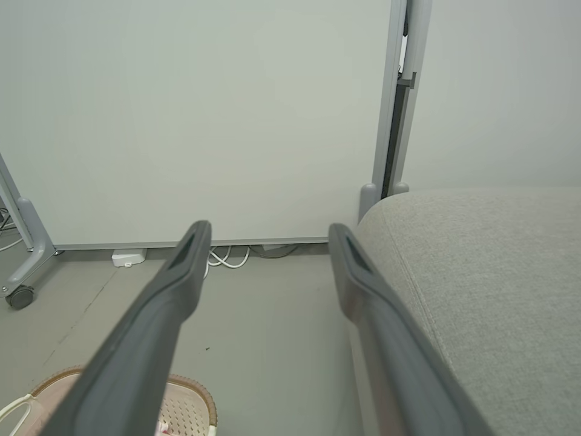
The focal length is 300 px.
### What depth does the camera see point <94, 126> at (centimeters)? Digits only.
66.0

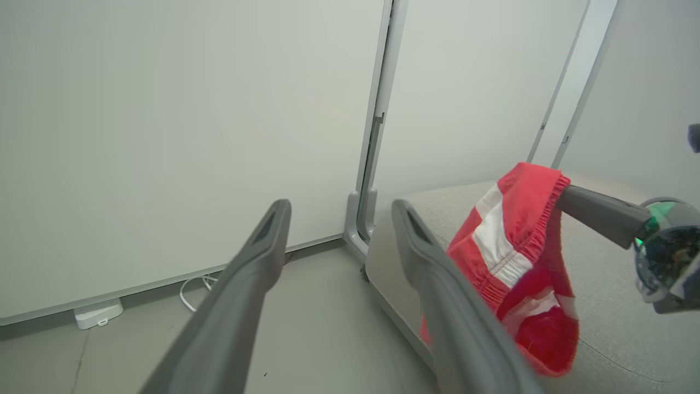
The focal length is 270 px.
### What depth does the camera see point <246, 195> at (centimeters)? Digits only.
68.4

